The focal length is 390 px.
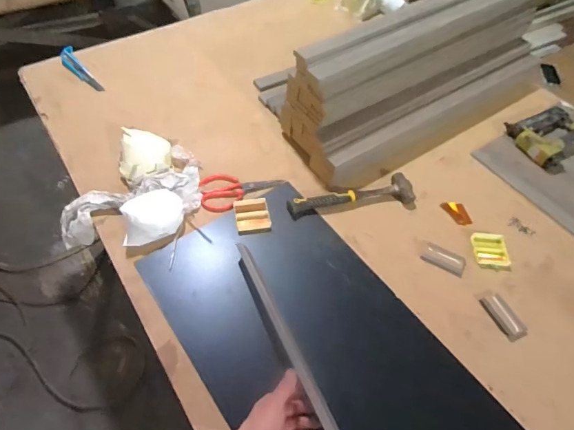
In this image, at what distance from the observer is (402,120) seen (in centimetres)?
92.9

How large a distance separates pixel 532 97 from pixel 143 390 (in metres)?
1.537

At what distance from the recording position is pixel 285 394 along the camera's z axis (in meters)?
0.537

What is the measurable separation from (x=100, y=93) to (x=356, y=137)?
2.186 feet

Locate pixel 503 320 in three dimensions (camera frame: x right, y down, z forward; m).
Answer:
(0.384, 0.189, 0.736)

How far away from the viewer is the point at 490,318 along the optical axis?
735 millimetres

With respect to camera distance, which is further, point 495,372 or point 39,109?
point 39,109

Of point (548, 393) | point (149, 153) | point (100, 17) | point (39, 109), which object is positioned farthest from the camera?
point (100, 17)

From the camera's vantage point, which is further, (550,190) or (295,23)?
(295,23)

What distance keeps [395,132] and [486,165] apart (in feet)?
0.754

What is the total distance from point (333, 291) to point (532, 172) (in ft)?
1.846

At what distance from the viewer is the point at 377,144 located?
88.8 centimetres

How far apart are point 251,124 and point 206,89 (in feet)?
0.710

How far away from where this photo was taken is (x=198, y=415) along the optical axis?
596 mm

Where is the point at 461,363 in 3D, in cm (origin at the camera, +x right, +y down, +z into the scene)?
(29.6, 25.5, 69.7)

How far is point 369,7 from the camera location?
1249 mm

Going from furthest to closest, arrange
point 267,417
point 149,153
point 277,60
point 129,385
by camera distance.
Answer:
point 129,385 → point 277,60 → point 149,153 → point 267,417

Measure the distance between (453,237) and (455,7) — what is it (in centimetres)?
51.5

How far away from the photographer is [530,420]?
66.0cm

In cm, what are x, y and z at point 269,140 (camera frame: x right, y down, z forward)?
(-4.3, -17.4, 91.3)

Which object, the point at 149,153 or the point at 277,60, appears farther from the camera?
the point at 277,60

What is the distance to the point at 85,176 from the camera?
0.843m

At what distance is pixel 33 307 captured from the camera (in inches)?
59.75
